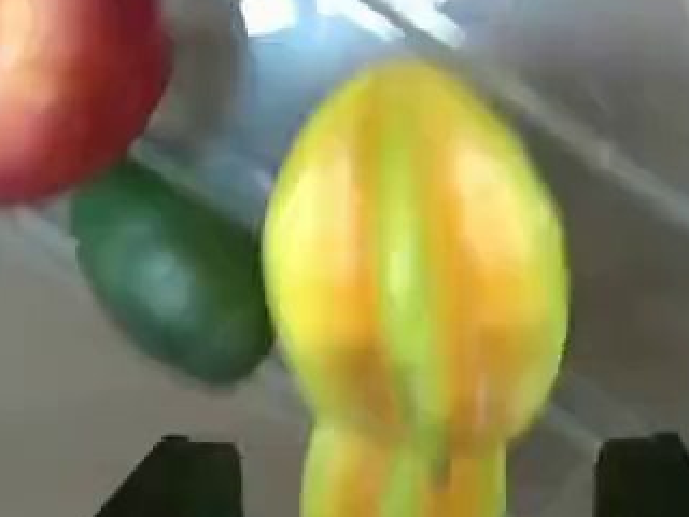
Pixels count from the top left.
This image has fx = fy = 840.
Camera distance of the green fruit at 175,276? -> About 0.273 metres
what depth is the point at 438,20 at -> About 0.319 metres
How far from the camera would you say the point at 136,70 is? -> About 0.201 metres
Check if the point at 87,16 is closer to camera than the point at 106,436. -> Yes
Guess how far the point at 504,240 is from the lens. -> About 0.188 metres
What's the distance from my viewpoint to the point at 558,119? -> About 0.322 metres
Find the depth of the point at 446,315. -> About 0.192 metres
